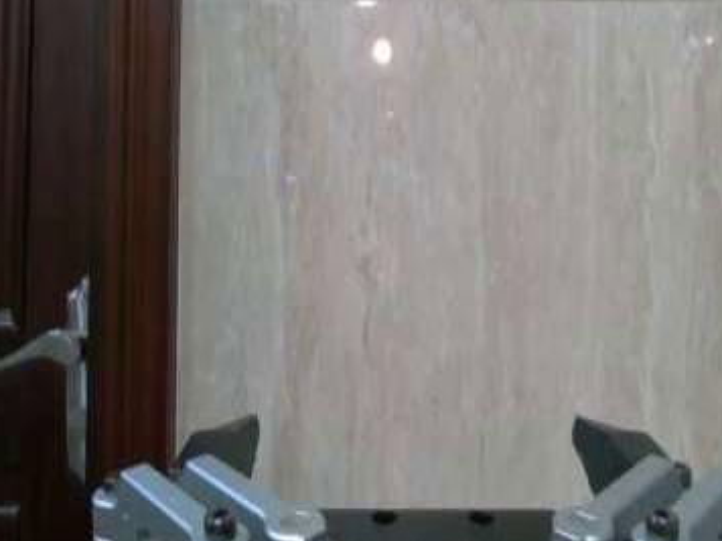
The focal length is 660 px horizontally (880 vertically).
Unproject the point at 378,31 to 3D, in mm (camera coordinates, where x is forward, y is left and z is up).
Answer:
(521, -14, 145)

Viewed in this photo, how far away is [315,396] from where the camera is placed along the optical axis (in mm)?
527

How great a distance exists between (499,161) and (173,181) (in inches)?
10.19

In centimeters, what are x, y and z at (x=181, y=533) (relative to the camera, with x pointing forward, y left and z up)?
(13.2, 3.5, -3.9)

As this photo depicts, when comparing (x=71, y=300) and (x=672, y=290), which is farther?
(x=71, y=300)

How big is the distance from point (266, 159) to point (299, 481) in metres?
0.195

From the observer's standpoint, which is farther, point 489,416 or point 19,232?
point 19,232

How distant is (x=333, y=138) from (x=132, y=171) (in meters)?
0.160

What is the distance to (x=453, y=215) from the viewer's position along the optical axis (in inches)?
20.40

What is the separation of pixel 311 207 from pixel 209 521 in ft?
1.322

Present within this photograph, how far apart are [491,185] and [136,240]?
0.282 metres

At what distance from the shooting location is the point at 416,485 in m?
0.522

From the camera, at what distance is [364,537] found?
0.460 ft

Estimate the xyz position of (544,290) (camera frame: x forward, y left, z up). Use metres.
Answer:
(0.513, -0.145, -0.011)

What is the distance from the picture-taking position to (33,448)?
25.40 inches

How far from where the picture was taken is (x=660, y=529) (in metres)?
0.133

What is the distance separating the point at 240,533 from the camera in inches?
5.15

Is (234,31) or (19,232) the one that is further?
(19,232)

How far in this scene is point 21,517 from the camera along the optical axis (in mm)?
647

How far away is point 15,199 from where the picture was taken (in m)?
0.645

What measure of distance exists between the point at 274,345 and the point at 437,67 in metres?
0.211
